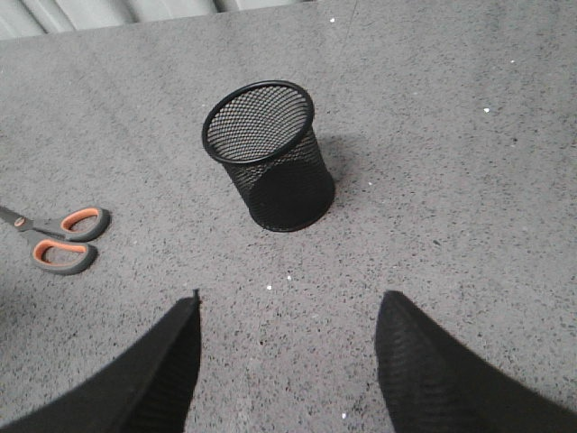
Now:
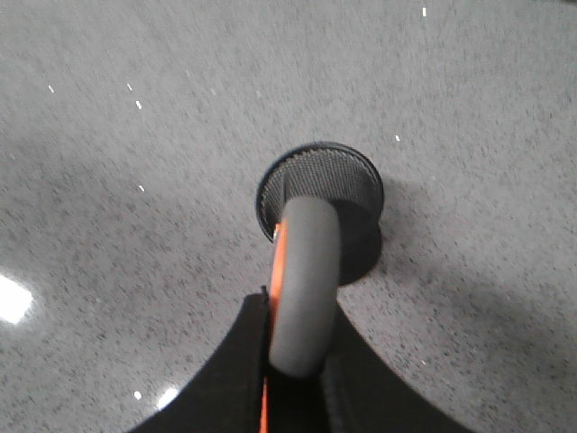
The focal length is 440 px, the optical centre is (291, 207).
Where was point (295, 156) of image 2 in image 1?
[232, 101]
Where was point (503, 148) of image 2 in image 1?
[421, 90]
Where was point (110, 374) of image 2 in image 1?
[80, 372]
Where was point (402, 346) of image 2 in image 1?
[372, 260]
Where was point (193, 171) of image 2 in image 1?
[149, 177]
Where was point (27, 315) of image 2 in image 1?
out of view
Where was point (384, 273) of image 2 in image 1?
[341, 207]
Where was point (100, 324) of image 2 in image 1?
[66, 328]
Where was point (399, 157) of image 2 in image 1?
[335, 118]
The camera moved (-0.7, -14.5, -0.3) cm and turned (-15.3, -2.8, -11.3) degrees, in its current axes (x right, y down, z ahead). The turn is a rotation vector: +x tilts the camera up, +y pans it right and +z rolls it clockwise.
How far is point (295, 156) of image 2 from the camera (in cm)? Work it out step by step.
In image 1: (232, 101)
Lens distortion: small
With the camera's turn undone = (232, 101) rotated by (15.3, 2.8, 11.3) degrees = (285, -43)
Shift in y = -43 - 156 = -199 px
Pixels from centre = -43 - 207 = -250 px
Depth = (focal length * move down - pixels from centre * move ahead) / shift = (440 * (-14.5) - (-250) * (-0.3)) / (-199) = (-6380 - 75) / (-199) = -6455 / (-199) = 32.4 cm
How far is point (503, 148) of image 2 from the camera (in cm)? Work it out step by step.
In image 1: (421, 90)
Lens distortion: small
With the camera's turn undone = (421, 90) rotated by (15.3, 2.8, 11.3) degrees = (496, -16)
Shift in y = -16 - 148 = -164 px
Pixels from centre = -16 - 207 = -223 px
Depth = (focal length * move down - pixels from centre * move ahead) / shift = (440 * (-14.5) - (-223) * (-0.3)) / (-164) = (-6380 - 66.9) / (-164) = -6446.9 / (-164) = 39.3 cm
